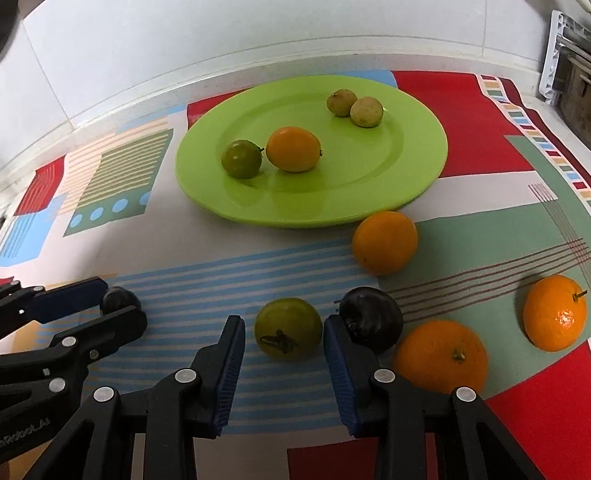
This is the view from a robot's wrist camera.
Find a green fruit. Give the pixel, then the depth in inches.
(288, 328), 4.2 in

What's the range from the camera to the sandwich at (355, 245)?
No sandwich in view, so I can't say.

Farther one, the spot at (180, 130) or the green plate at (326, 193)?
the spot at (180, 130)

